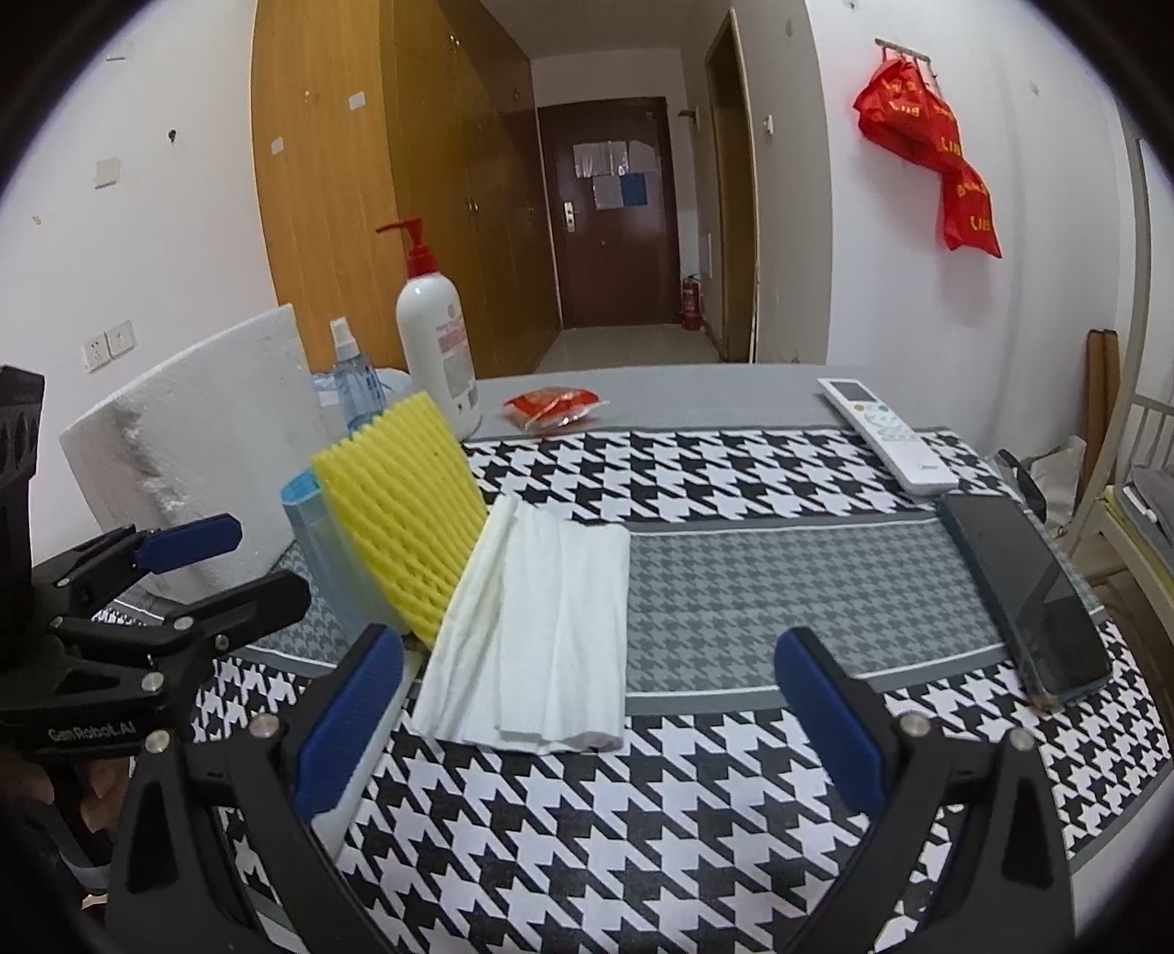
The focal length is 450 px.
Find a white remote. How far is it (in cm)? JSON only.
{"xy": [885, 432], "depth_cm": 28.8}
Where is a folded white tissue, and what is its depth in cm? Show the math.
Pixel: (543, 624)
Opposite edges: (448, 607), (627, 640)
Span in pixels = √((627 − 448)² + (640 − 607)²) = 182 px
True span ≈ 7.5 cm
Distance from the camera = focal length × true span ÷ span in pixels = 450 × 7.5 ÷ 182 = 18.5 cm
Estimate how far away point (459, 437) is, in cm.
37.8
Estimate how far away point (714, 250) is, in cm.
258.1
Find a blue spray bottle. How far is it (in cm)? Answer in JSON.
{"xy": [355, 382], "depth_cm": 38.2}
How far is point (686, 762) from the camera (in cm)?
14.4
